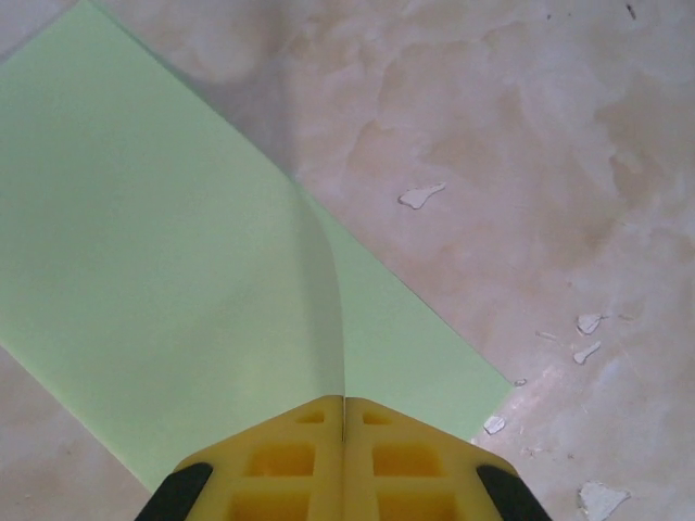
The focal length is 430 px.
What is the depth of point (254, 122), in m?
0.144
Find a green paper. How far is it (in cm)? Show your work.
Pixel: (181, 301)
Edge pixels: (79, 418), (296, 187)
Apparent size = sqrt((296 - 79)**2 + (418 - 187)**2) = 317 px
Physical size ~ 9.8 cm
Distance from the camera = focal length * physical size / apparent size = 430 * 9.8 / 317 = 13.3 cm
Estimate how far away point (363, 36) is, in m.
0.152
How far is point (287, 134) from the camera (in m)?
0.145
